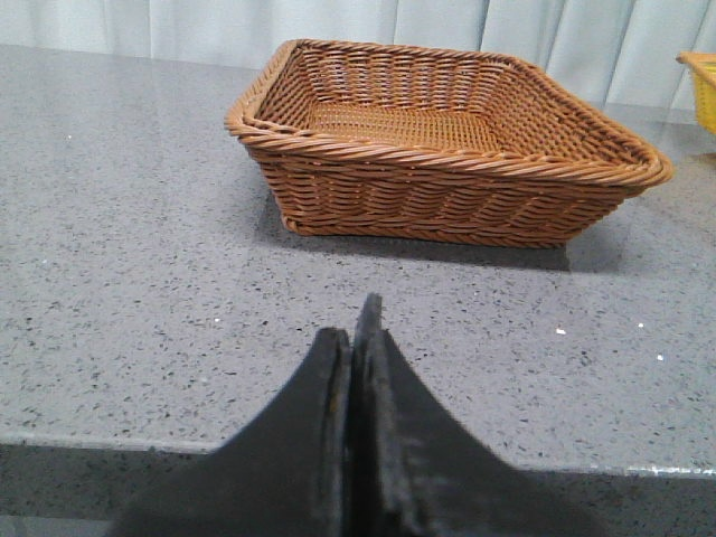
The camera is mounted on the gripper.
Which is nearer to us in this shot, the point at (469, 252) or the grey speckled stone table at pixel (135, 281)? grey speckled stone table at pixel (135, 281)
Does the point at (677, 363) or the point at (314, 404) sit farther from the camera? point at (677, 363)
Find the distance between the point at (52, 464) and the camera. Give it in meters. 0.182
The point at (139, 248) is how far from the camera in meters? 0.293
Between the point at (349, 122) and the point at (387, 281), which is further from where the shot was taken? point at (349, 122)
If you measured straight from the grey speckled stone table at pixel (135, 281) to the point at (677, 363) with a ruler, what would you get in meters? 0.254
